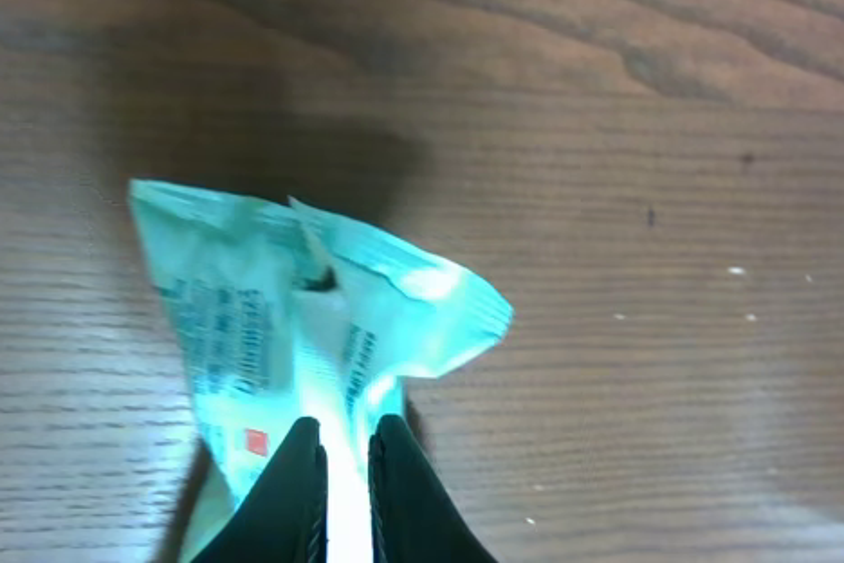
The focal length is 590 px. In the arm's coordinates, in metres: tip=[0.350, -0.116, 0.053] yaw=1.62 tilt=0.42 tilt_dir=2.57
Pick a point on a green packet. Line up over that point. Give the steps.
Green packet: pixel (320, 311)
Going straight down, the gripper lands at: (290, 338)
Error right in the picture ≈ 0.001 m
Error up in the picture ≈ 0.015 m
Picture right, in the arm's axes = (cos(yaw), sin(yaw)) = (cos(1.62), sin(1.62)) = (-0.049, 0.999)
Picture up, in the arm's axes = (-sin(yaw), cos(yaw)) = (-0.999, -0.049)
Move = error right · picture right + error up · picture up = 0.001 · (-0.049, 0.999) + 0.015 · (-0.999, -0.049) = (-0.015, 0.000) m
New position = tip + move = (0.350, -0.116) + (-0.015, 0.000) = (0.335, -0.116) m
Distance to move = √((-0.015)² + 0.000²) = 0.015 m
Lined up before the move (within 0.02 m)? 0.015 < 0.02, so yes
